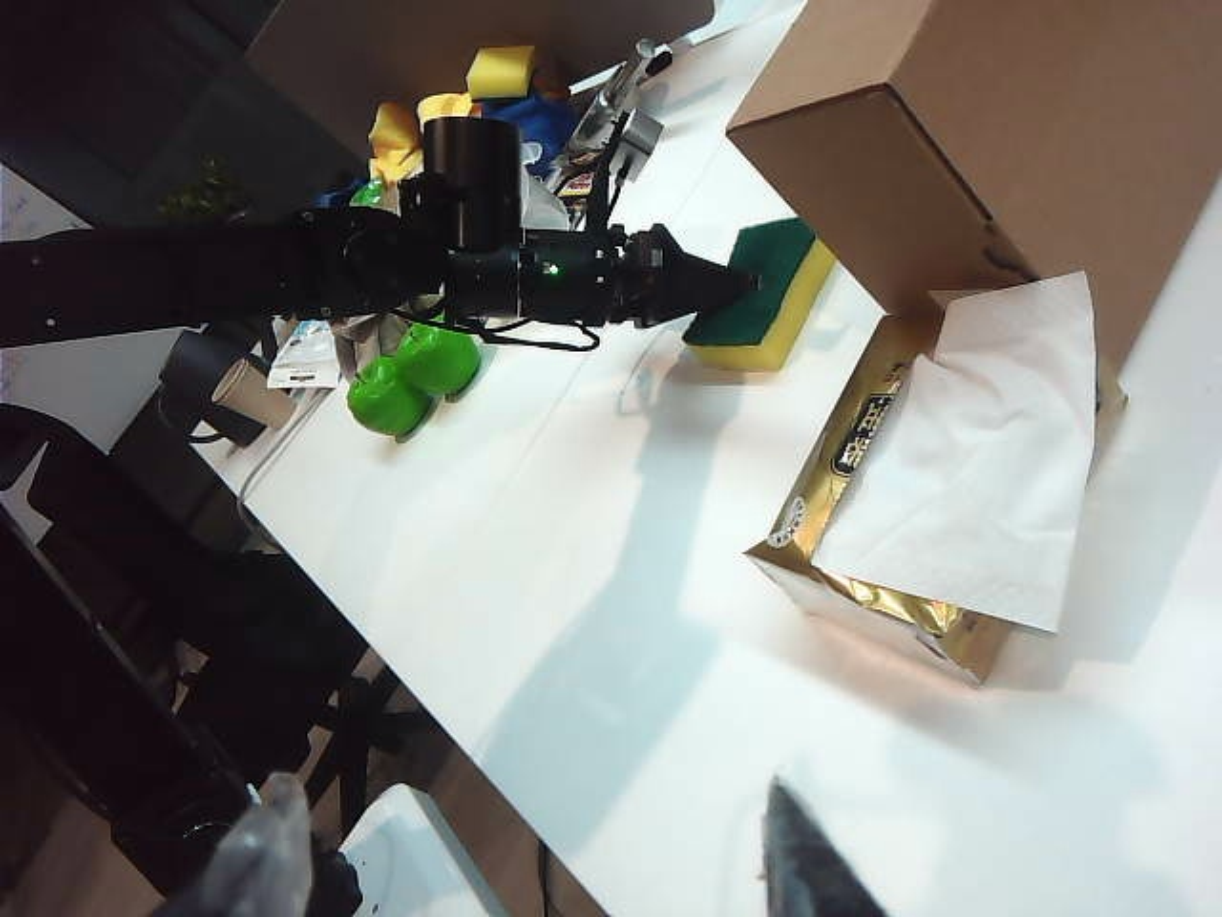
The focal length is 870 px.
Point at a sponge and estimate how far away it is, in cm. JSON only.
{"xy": [499, 75], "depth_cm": 104.4}
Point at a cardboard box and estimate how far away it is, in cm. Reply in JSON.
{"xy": [969, 144], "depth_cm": 29.8}
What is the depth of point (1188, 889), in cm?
25.5
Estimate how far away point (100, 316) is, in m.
0.421
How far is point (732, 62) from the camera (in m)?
0.864
